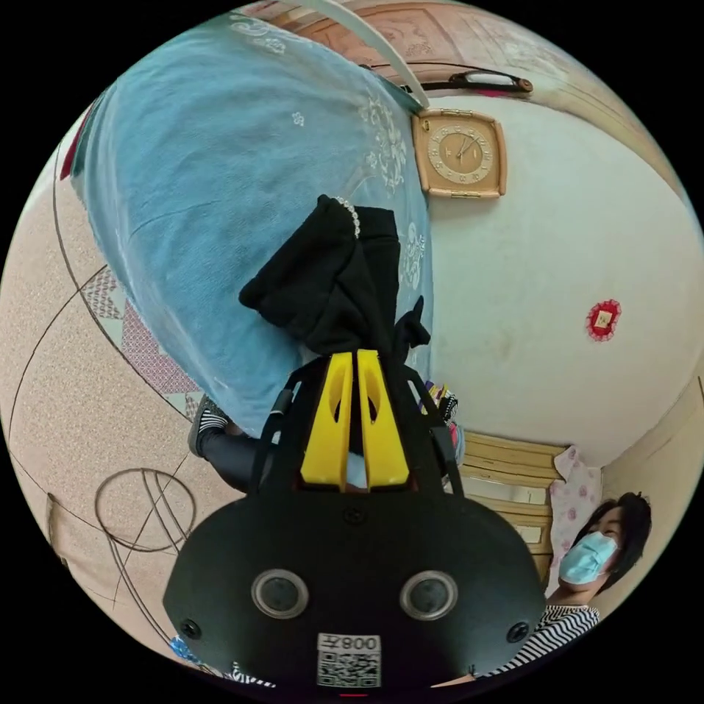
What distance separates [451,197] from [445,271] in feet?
1.318

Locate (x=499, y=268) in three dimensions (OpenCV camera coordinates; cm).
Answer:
(73.7, -42.7, 83.6)

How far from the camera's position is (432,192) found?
0.667 metres

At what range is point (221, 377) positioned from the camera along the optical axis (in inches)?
7.86

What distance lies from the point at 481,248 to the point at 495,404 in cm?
132.5

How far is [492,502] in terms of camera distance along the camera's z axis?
53.63 inches

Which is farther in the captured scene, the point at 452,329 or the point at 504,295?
the point at 452,329

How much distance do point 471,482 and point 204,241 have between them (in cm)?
234.6

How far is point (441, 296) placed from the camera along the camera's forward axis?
3.639ft

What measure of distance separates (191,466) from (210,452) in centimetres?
29.2

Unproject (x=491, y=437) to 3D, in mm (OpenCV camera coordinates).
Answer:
(1475, 894, 1780)

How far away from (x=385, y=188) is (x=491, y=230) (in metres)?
0.675

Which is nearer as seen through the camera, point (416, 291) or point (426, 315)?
point (416, 291)

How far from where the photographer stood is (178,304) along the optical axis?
13.7cm

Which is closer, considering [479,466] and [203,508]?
[203,508]

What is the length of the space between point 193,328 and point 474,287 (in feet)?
3.923

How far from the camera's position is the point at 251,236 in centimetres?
16.5

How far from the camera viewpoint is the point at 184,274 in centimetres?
12.8

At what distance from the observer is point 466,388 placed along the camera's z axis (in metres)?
1.532

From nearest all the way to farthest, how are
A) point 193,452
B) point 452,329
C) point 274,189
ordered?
point 274,189, point 193,452, point 452,329

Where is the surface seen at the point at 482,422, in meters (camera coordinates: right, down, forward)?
(1.310, 0.697, 1.746)

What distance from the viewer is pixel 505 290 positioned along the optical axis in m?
0.889

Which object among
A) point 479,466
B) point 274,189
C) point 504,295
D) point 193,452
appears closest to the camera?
point 274,189
